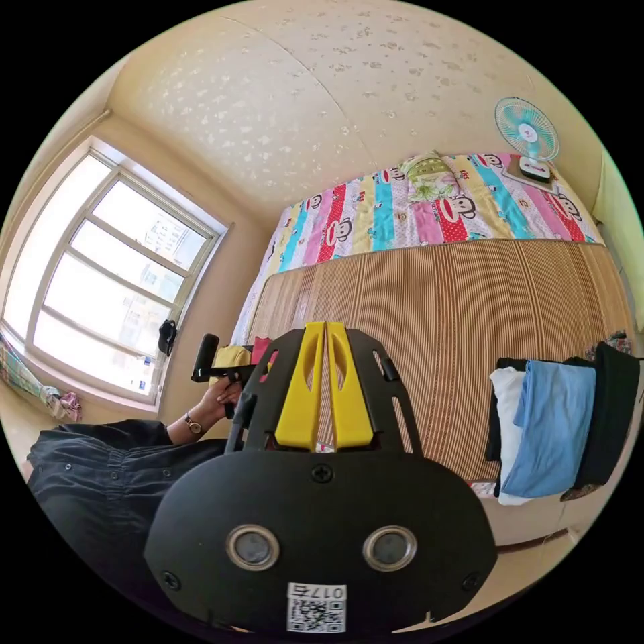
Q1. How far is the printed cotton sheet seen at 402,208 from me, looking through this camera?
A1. 0.993 metres.

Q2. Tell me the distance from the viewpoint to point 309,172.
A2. 1.433 metres.

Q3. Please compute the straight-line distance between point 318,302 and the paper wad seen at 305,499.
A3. Not in frame.

